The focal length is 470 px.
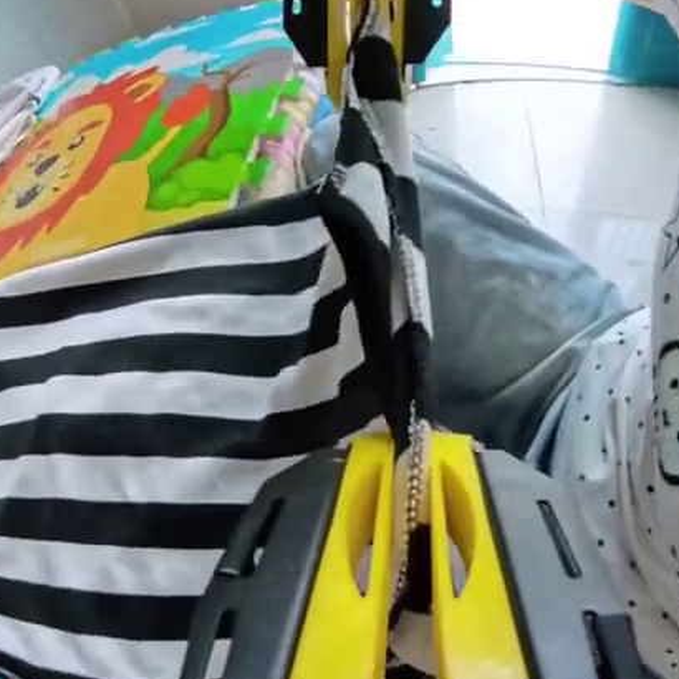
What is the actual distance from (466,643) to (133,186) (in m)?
0.614

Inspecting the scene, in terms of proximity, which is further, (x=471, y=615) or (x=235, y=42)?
(x=235, y=42)

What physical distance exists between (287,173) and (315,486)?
49.6cm

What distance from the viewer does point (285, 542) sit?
0.083m

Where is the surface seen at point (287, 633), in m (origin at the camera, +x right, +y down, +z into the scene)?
(-0.010, 0.046, 0.065)

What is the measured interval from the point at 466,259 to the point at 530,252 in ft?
0.271

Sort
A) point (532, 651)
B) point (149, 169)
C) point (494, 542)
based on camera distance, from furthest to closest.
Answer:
point (149, 169) → point (494, 542) → point (532, 651)

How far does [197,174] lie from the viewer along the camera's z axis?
526 millimetres

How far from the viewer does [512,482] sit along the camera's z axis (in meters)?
0.093

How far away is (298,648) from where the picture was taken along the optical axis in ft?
0.208

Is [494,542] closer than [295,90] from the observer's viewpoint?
Yes

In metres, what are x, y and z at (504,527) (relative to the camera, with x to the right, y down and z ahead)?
(0.032, 0.036, 0.081)

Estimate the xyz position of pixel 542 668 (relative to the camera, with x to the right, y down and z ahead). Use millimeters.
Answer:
(29, 49, 53)

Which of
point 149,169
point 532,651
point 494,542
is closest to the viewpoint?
point 532,651

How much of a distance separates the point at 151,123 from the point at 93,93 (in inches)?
11.47

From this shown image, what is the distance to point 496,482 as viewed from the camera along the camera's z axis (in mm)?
93

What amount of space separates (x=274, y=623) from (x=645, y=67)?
2.282 metres

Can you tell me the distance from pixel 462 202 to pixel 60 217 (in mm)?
517

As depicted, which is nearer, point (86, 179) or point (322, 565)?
point (322, 565)

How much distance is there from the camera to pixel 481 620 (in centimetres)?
6.4

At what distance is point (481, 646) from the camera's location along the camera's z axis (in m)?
0.059

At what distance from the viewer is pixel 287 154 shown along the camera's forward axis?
0.539m

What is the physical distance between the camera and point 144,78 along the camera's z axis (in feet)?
2.391
